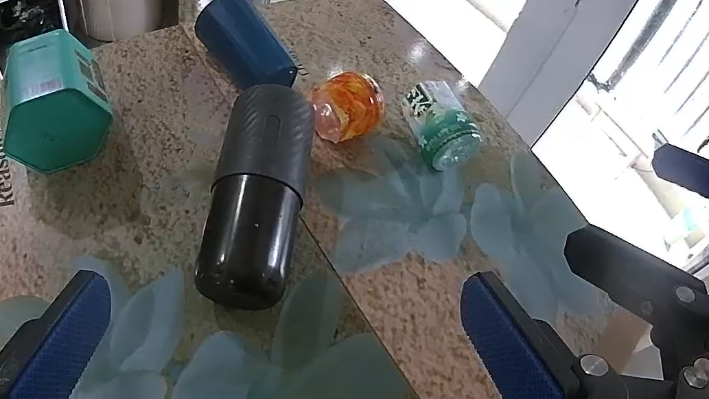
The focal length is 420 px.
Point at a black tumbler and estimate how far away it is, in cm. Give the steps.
Position in the image: (261, 176)
Edge pixels: (212, 187), (301, 205)
Size in the image = √((301 − 212)² + (205 − 187)²) = 91 px
True size ≈ 6.9 cm
Distance = focal length × true size / size in the image = 420 × 6.9 / 91 = 31.8 cm
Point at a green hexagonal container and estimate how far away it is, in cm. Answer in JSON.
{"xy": [59, 115], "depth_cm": 31.7}
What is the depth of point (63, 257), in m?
0.316
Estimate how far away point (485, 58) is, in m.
2.008
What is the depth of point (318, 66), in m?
0.512
